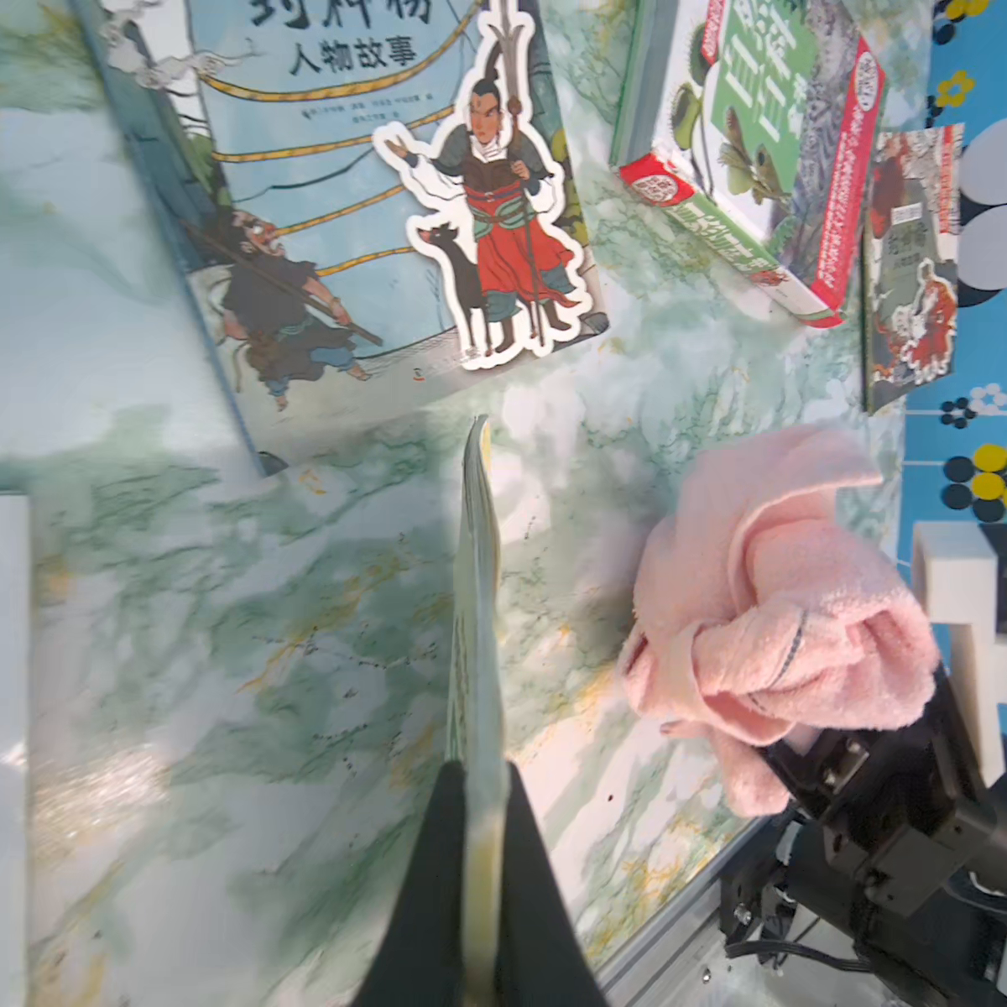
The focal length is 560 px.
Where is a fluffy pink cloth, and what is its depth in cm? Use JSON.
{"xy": [784, 634], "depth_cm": 21.5}
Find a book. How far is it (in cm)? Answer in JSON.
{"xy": [755, 81], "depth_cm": 32.3}
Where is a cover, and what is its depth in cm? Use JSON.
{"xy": [347, 134], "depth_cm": 21.1}
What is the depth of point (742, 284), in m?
0.390
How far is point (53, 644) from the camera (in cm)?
16.8
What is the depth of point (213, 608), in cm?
19.7
